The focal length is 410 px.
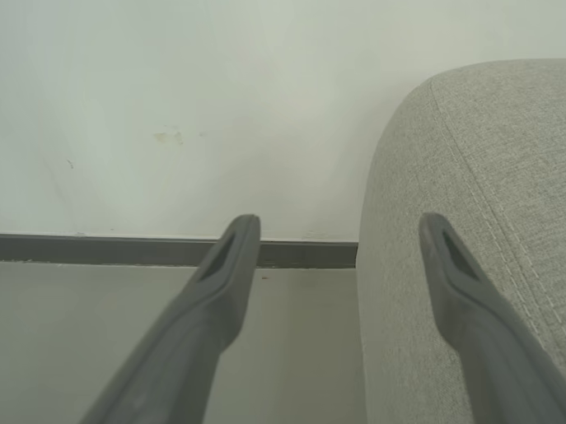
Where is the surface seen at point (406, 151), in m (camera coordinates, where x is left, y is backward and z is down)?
(-0.087, -0.275, -0.044)

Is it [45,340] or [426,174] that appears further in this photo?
[45,340]

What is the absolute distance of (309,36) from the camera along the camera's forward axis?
39.4cm

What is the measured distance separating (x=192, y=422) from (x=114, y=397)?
0.61 inches

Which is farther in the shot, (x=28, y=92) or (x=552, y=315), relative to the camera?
(x=28, y=92)

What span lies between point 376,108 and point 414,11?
4.01 inches

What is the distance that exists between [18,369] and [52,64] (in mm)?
339

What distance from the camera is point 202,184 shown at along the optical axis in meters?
0.519

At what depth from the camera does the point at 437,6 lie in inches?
14.03

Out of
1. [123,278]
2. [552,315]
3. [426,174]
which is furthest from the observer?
[123,278]

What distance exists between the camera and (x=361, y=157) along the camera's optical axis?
463mm

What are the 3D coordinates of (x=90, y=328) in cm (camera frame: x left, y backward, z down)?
(23.3, -53.5, 14.4)

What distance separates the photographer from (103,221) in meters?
0.576

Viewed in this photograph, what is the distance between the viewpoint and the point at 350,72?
16.02 inches

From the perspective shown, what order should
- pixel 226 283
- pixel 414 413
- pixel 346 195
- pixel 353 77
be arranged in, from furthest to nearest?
pixel 346 195
pixel 353 77
pixel 414 413
pixel 226 283

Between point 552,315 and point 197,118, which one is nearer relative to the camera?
point 552,315

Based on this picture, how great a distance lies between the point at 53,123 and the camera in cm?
49.6

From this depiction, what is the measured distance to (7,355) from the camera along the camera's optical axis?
0.516 meters

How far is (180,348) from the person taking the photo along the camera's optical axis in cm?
7.6

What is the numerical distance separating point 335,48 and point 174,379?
0.383 m

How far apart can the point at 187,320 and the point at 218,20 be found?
0.381m

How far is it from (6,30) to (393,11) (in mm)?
382

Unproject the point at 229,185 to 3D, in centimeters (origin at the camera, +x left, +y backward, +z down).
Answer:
(6.3, -51.3, -3.3)
